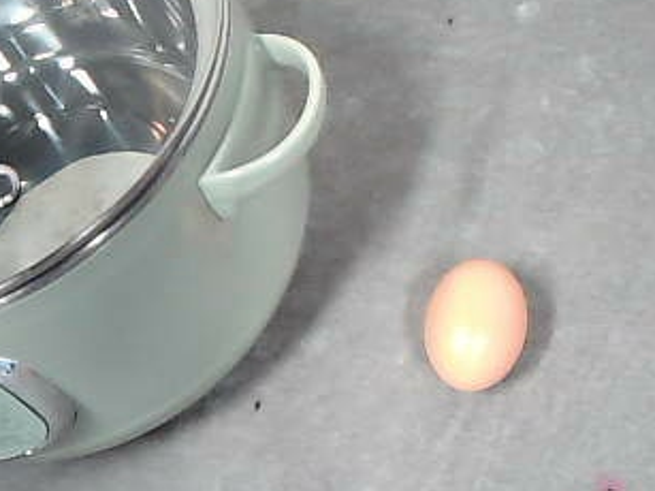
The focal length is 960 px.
[request] From what you can see, is the egg too wide to fit between fingers opened to 0.019 m?
[a] Yes
[b] No
[reply] a
[request] Toward which side of the image, left or right, must the egg move to be horizontally centred?
[a] right
[b] left
[reply] b
